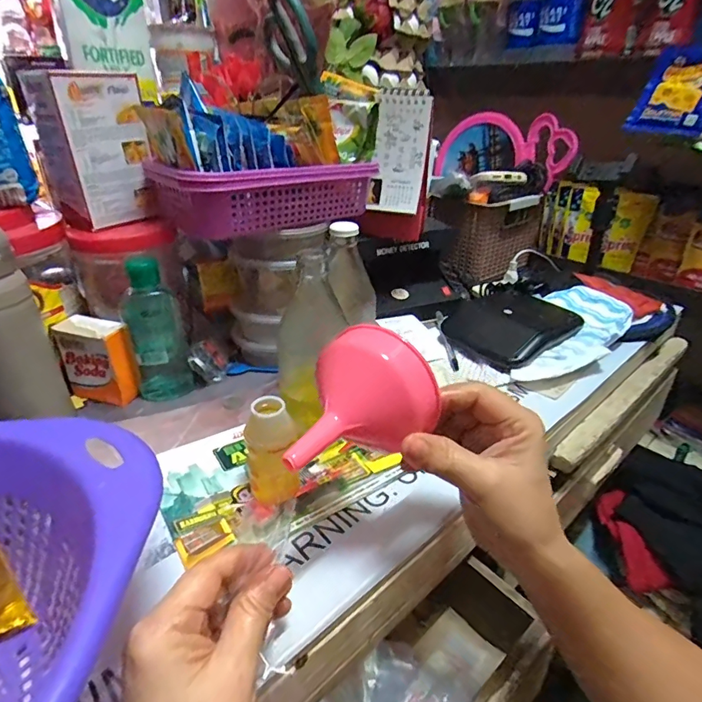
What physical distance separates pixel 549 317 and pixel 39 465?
0.530m

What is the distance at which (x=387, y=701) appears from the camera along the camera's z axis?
0.384 meters

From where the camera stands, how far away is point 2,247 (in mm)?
346

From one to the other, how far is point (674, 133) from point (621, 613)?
0.626 metres

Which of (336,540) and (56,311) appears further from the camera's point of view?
(56,311)

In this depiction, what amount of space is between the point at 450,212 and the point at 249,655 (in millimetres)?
641

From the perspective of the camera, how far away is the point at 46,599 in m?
0.261

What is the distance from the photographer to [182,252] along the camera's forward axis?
0.525 meters

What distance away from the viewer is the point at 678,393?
0.854 meters

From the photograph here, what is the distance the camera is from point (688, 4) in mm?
640

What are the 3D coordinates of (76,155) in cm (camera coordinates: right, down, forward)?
(-24.3, -17.2, 40.0)

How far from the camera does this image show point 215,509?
35.6 centimetres

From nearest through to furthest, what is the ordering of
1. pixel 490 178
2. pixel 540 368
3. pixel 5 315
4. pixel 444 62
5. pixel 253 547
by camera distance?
1. pixel 253 547
2. pixel 5 315
3. pixel 540 368
4. pixel 490 178
5. pixel 444 62

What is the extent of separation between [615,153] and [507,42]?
276mm

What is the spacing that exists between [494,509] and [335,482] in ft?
0.520

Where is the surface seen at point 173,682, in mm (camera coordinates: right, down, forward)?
(-77, 144, 196)

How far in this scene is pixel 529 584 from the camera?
288 mm

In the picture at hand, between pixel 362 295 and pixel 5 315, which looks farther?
pixel 362 295

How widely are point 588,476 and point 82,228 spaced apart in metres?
0.639

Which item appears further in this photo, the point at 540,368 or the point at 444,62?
the point at 444,62

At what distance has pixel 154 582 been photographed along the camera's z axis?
11.93 inches

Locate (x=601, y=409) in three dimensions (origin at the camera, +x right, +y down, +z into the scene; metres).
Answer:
(0.287, 0.067, 0.519)

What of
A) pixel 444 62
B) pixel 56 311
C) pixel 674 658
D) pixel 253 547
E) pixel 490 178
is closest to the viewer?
pixel 253 547
